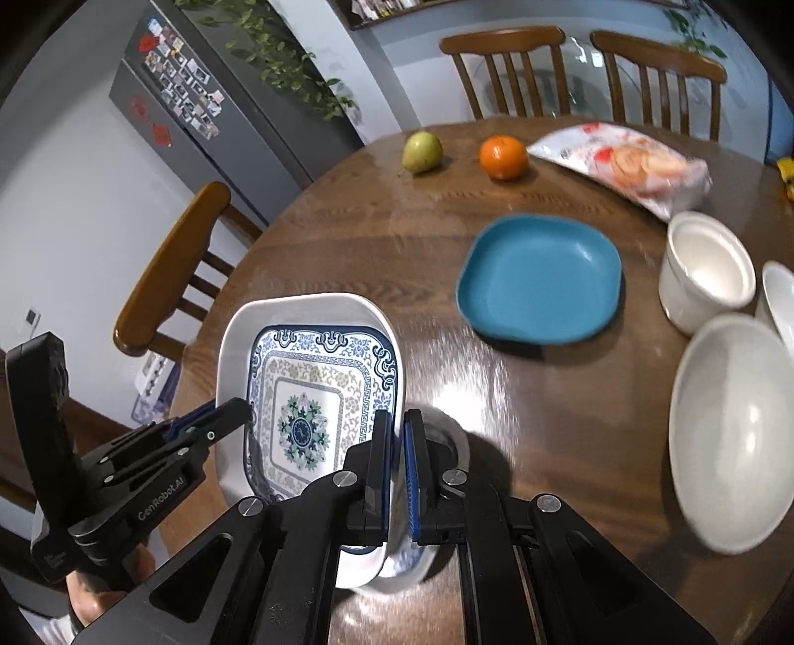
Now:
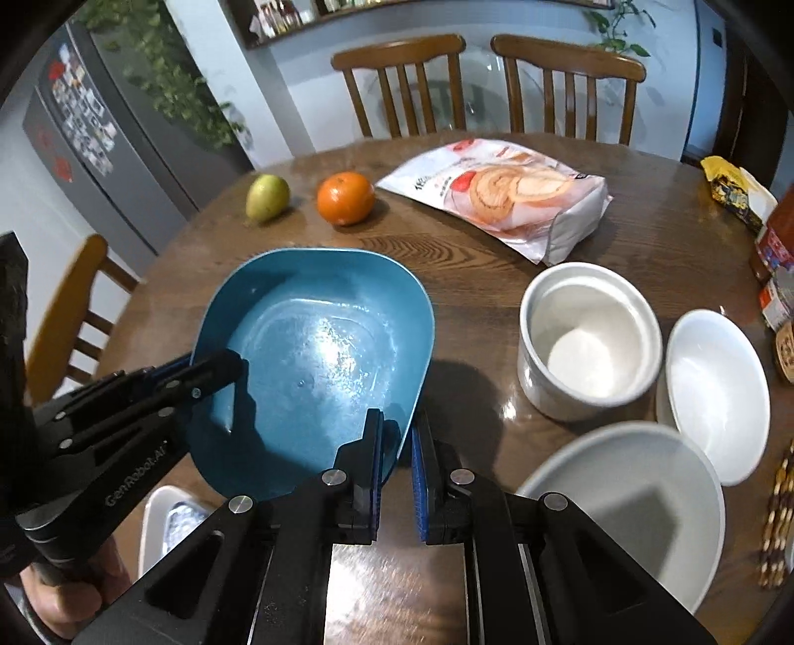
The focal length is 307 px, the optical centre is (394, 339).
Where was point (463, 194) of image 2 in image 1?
[605, 164]
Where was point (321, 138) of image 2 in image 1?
[428, 116]
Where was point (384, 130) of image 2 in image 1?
[492, 112]
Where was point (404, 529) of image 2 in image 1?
[580, 416]
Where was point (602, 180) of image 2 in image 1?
[705, 164]
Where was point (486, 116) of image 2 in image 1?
[586, 107]
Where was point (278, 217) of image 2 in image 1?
[432, 170]
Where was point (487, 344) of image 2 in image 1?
[633, 276]
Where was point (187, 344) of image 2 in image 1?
[347, 268]
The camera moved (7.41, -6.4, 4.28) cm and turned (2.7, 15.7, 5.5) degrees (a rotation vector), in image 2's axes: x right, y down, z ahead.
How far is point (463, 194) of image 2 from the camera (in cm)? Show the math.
Match in image 1: (605, 164)
Lens distortion: too large to triangulate
Depth ≈ 24.2 cm
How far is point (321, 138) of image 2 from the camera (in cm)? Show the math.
Match in image 1: (428, 116)
Lens distortion: too large to triangulate
Depth ≈ 116.8 cm
